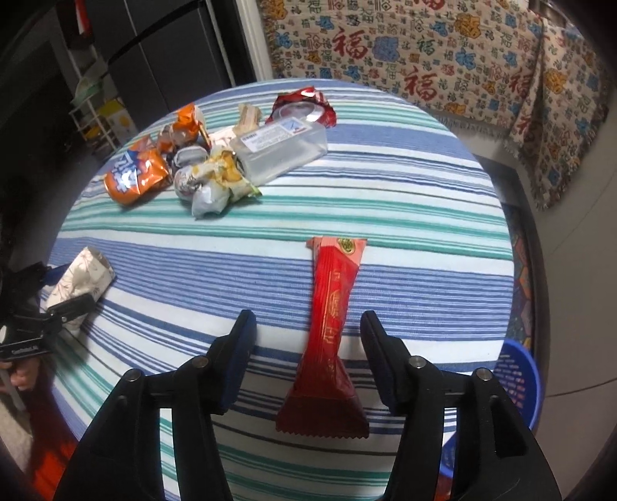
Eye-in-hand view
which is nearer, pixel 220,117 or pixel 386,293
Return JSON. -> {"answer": "pixel 386,293"}
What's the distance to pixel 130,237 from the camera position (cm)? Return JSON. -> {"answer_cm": 21.1}
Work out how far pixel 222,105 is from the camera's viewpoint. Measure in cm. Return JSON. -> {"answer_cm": 36.8}
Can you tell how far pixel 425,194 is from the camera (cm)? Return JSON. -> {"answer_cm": 19.3}
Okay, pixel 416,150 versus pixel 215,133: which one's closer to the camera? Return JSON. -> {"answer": "pixel 416,150"}
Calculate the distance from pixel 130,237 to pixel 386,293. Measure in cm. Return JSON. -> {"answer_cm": 25.9}
